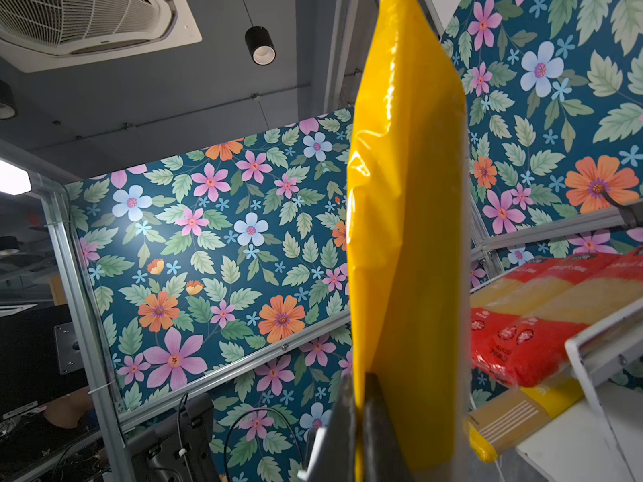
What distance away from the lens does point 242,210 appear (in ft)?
2.561

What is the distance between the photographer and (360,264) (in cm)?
7.0

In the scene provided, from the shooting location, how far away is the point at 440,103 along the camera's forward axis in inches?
2.65

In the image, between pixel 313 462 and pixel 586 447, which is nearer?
pixel 313 462

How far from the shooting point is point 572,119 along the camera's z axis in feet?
1.467

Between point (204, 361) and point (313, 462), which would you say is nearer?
point (313, 462)

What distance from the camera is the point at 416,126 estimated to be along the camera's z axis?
0.217 feet

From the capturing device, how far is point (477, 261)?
2.600ft

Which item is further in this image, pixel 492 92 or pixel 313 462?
pixel 492 92

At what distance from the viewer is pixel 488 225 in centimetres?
76.2

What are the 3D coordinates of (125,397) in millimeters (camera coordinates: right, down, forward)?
(-438, 333, 694)

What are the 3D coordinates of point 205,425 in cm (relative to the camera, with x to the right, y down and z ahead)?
(-15.9, 24.3, 41.3)

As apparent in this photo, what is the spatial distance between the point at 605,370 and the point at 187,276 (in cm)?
79.3

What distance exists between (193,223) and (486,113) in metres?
0.808

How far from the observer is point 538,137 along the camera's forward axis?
52.3 centimetres

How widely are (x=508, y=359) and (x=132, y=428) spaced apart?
768mm

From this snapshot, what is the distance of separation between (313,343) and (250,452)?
0.273 metres

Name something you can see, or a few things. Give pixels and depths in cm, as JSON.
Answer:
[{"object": "yellow pack", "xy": [509, 417], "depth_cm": 40.2}]
